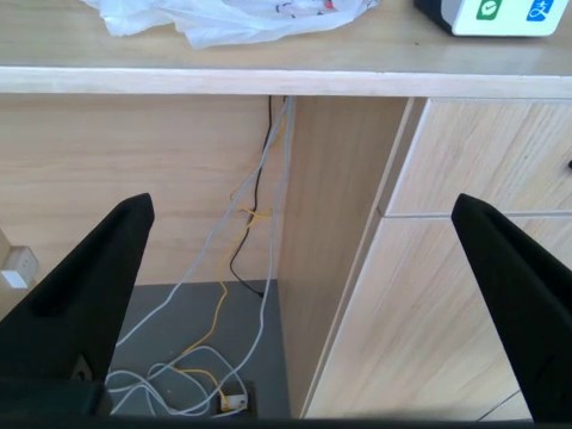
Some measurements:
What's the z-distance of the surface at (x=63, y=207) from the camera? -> about 93.1 cm
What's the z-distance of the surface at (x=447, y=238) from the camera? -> about 43.4 cm
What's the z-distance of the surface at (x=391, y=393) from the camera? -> about 74.2 cm
